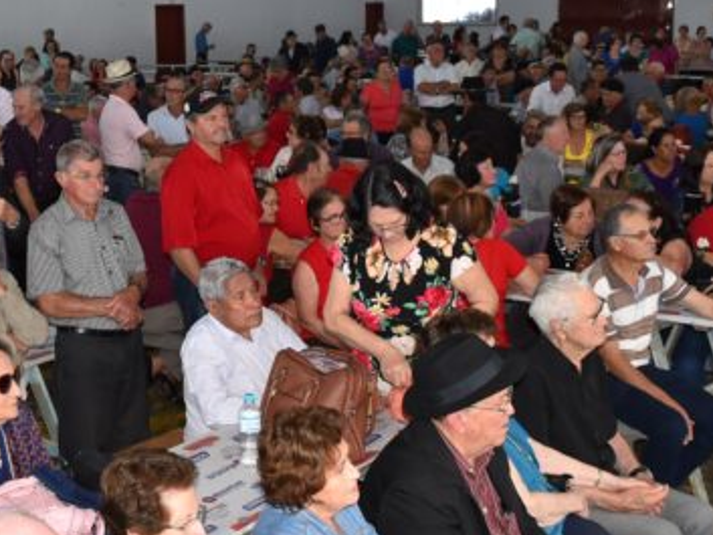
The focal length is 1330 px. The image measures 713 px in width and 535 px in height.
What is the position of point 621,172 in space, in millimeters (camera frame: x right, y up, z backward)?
(1523, 554, -7926)

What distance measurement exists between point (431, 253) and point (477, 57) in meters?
13.7

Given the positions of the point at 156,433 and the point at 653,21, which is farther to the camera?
the point at 653,21

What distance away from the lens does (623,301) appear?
5.39 meters

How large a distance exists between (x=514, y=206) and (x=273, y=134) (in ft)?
6.35

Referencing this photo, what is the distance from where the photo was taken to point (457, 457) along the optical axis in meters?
3.46

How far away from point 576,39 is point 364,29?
11.8 metres

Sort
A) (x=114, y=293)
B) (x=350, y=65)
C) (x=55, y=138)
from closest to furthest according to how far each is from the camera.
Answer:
1. (x=114, y=293)
2. (x=55, y=138)
3. (x=350, y=65)

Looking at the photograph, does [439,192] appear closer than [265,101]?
Yes

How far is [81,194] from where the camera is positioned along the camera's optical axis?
466 cm

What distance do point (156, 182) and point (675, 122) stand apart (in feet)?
14.7

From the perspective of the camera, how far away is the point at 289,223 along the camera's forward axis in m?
6.63

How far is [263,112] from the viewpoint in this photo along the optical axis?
12.5m

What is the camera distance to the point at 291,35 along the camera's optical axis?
2265 centimetres

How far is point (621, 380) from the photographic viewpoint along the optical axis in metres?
5.32

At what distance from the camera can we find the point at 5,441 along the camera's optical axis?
140 inches

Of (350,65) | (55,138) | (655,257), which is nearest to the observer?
(655,257)

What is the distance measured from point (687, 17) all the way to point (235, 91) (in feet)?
52.0

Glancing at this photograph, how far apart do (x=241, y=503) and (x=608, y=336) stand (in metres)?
2.06

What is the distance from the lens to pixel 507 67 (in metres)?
16.2

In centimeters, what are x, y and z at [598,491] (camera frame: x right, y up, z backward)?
(75, -70, -429)

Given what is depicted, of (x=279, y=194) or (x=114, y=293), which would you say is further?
(x=279, y=194)

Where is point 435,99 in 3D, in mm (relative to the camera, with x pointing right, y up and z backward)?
(826, 1777, -14221)
